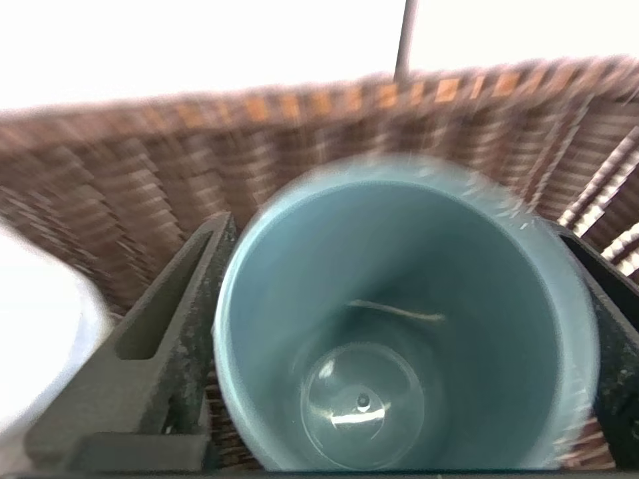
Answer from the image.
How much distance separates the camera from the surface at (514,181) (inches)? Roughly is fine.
Roughly 7 inches.
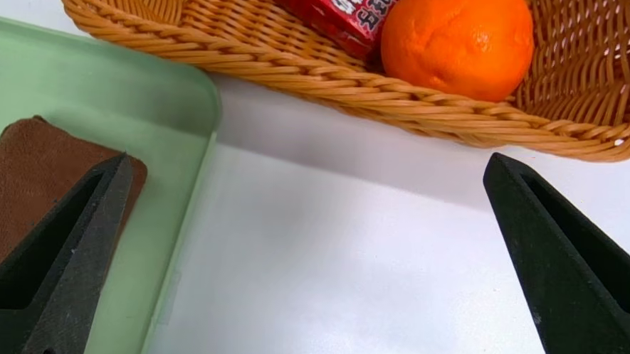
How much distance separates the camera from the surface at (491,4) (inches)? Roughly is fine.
Roughly 9 inches.
